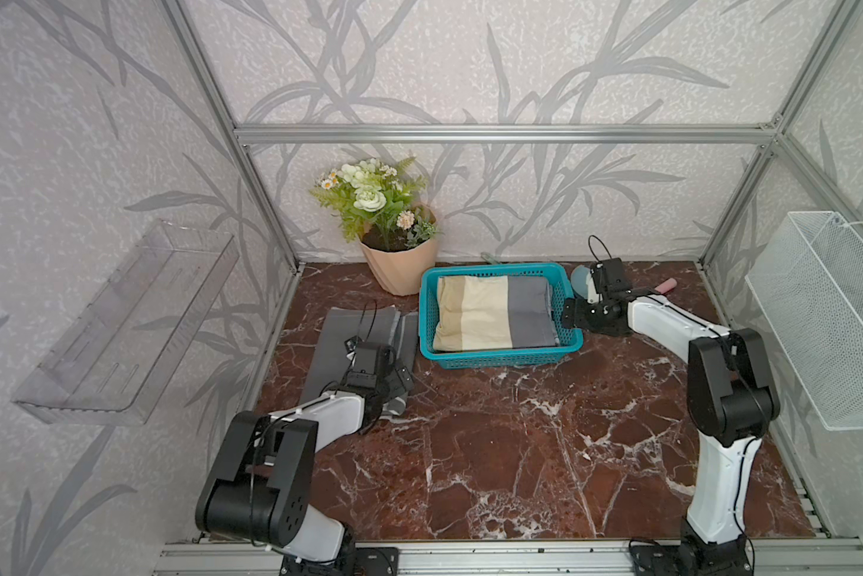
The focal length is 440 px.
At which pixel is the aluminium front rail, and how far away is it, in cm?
(179, 575), 76.1 cm
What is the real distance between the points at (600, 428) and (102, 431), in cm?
87.1
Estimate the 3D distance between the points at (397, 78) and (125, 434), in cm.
80.5
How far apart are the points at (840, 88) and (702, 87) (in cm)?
23.8
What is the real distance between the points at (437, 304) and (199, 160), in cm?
56.8
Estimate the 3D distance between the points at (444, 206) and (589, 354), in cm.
52.7
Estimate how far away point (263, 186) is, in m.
1.063
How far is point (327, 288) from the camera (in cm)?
117.3
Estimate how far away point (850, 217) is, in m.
0.774
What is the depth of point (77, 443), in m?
0.622
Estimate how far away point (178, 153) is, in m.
0.823
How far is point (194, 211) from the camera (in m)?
0.869
